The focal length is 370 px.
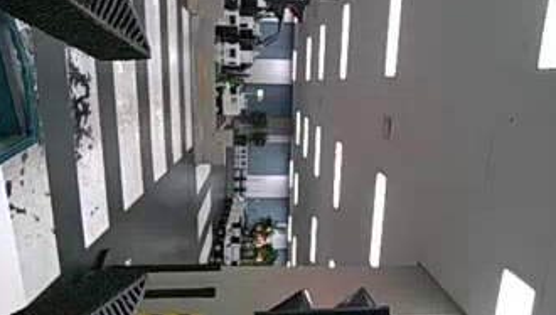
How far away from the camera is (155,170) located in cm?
420.9

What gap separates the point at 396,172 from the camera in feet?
13.03

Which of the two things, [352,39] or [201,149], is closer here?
[352,39]

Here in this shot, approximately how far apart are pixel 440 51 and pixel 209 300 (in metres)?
2.75

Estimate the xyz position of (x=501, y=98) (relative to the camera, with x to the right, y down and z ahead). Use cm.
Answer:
(140.0, -37.0, 225.1)

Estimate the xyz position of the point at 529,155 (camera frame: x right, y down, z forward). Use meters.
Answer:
(1.406, -0.009, 1.991)

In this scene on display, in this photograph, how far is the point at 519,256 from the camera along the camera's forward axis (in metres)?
2.05

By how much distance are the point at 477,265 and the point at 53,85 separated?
2936 millimetres

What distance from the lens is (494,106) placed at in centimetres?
231.2

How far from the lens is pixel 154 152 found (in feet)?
13.48

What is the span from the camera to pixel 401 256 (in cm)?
376.9

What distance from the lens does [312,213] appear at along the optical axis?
925.7 centimetres

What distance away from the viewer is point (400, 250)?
3806mm

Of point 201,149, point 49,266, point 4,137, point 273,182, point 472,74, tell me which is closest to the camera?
point 4,137

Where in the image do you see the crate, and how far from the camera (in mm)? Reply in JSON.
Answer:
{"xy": [10, 91], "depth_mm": 436}

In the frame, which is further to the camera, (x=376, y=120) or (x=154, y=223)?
(x=376, y=120)

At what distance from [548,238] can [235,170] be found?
1303.7 centimetres

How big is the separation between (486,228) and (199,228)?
5.69 meters
